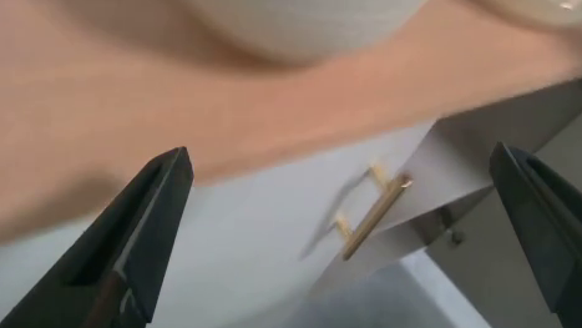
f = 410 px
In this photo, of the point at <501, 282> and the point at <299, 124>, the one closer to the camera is the point at <299, 124>.
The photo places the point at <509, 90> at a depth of twenty-six centimetres.
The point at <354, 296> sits ninety-three centimetres from the camera.
